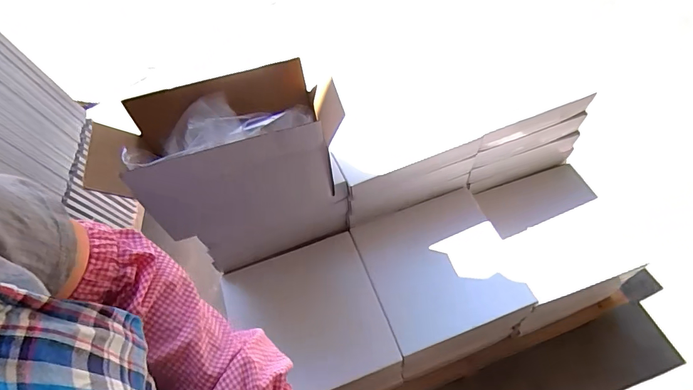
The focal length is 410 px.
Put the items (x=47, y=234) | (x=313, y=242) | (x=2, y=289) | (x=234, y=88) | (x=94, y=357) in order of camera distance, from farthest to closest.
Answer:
1. (x=313, y=242)
2. (x=234, y=88)
3. (x=47, y=234)
4. (x=94, y=357)
5. (x=2, y=289)

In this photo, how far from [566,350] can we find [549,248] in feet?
1.890

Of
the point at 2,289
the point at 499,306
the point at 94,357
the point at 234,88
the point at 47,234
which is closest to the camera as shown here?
the point at 2,289

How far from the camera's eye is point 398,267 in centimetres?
93.4

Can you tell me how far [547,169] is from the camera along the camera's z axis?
1.143m

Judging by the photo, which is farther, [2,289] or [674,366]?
[674,366]

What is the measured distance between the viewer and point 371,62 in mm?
759

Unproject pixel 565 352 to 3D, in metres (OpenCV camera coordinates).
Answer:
(0.716, 0.513, 1.353)

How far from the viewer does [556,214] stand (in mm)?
1028

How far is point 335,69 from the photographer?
77.5cm

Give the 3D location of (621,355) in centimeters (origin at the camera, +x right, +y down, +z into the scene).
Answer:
(84.6, 49.2, 127.1)

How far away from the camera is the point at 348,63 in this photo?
749 millimetres

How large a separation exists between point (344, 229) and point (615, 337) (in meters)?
0.983

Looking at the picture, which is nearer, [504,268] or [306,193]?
[306,193]

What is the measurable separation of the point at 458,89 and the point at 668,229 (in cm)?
106.9

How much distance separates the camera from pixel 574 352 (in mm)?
1341

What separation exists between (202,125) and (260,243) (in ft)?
0.981

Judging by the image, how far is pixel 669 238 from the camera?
4.633 feet

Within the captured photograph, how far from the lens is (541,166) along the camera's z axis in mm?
1145

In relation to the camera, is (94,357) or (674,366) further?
(674,366)

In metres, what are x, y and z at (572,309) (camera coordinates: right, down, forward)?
(0.609, 0.308, 1.115)

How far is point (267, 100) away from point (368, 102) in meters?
0.226

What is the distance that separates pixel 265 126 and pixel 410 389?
78.6cm
